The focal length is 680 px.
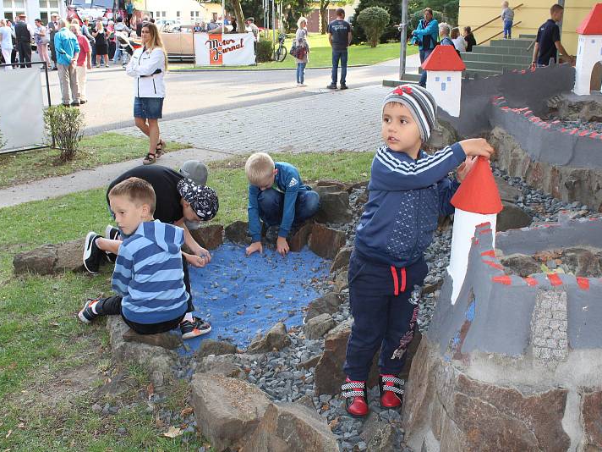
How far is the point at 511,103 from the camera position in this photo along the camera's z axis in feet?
28.5

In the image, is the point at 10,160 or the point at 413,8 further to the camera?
the point at 413,8

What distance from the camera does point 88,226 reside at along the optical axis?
266 inches

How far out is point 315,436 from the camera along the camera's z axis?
112 inches

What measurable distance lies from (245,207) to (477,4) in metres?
11.9

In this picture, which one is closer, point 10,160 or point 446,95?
point 446,95

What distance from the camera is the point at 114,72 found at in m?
24.1

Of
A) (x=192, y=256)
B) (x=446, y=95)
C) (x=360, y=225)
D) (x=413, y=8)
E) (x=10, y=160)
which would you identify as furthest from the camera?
(x=413, y=8)

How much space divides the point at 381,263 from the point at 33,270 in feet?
11.3

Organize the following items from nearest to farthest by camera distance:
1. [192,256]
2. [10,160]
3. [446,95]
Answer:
[192,256]
[446,95]
[10,160]

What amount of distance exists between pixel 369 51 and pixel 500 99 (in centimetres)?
2473

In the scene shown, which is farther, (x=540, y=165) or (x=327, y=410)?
(x=540, y=165)

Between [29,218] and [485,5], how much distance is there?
13.0 m

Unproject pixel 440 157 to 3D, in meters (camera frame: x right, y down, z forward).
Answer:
(0.63, -0.30, 3.04)

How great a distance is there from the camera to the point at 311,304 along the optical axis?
454 centimetres

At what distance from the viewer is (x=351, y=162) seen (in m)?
8.69

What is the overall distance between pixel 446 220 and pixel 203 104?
34.9ft

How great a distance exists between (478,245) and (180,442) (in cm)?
177

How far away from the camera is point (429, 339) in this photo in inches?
126

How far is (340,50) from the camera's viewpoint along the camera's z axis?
664 inches

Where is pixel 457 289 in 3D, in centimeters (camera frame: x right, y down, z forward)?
(71, 29, 308)

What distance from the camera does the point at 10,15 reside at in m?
38.7

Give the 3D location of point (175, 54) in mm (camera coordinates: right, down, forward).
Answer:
(-5210, -7106, 28268)
